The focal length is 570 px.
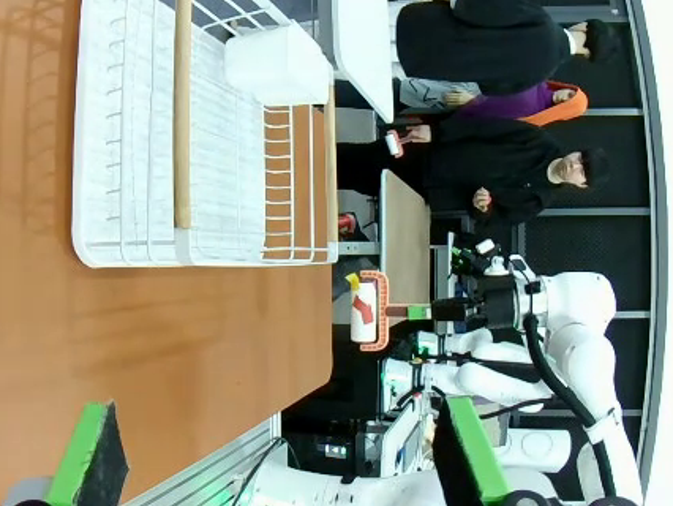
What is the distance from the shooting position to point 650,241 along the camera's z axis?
133.67 inches

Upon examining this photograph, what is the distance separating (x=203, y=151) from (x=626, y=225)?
3432 millimetres

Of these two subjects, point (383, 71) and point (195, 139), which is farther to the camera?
point (383, 71)

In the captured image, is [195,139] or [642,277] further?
[642,277]

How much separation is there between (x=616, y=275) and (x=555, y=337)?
9.574 feet

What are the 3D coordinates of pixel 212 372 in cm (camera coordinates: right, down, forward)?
(-16.3, 15.9, 73.9)

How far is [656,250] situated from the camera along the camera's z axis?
3349 millimetres

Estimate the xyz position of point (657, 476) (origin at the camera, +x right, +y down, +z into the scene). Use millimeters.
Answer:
(2157, 1446, 3177)

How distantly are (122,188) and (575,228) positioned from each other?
3505mm

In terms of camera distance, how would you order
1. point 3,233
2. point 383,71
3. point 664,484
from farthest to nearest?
point 664,484 > point 383,71 > point 3,233

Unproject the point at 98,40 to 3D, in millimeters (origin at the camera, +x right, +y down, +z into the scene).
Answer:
(-236, -217, 518)

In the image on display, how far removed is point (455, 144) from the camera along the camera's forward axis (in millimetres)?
2639

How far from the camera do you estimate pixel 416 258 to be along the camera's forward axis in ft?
8.02

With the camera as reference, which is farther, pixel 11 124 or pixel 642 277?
pixel 642 277

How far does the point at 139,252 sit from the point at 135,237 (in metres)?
0.02

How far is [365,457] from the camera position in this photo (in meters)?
1.95

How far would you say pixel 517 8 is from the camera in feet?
6.88

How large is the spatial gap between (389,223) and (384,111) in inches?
22.22

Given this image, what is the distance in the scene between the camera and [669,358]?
10.429ft

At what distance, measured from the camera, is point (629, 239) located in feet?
11.28

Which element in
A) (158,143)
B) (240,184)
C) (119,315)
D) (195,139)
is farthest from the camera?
(240,184)

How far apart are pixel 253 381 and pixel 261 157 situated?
349mm

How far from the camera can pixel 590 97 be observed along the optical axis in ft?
11.44
